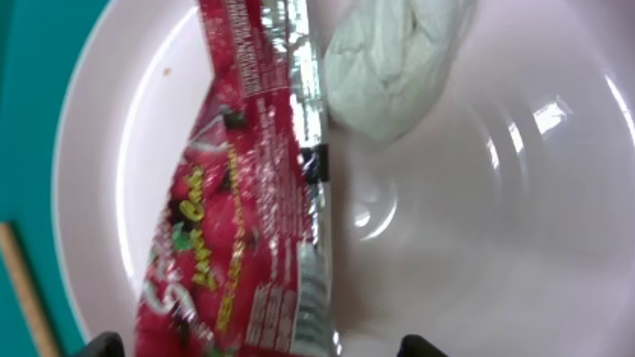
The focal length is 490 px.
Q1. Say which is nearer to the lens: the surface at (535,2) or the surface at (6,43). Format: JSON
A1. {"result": "surface at (535,2)"}

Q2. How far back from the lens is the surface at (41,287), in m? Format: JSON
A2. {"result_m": 0.186}

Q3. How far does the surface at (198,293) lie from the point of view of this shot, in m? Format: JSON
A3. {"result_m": 0.144}

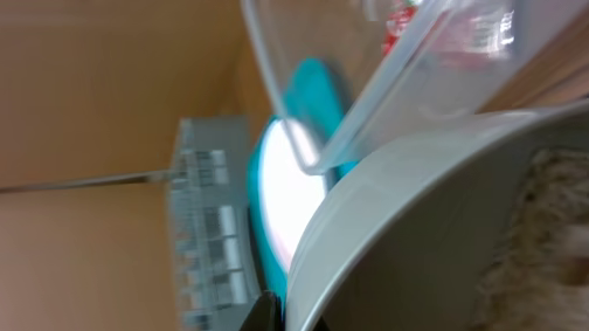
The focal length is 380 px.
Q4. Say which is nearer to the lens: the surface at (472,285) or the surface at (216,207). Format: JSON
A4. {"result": "surface at (472,285)"}

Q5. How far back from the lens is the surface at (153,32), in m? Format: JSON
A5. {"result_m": 0.587}

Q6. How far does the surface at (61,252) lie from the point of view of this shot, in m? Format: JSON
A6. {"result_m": 0.958}

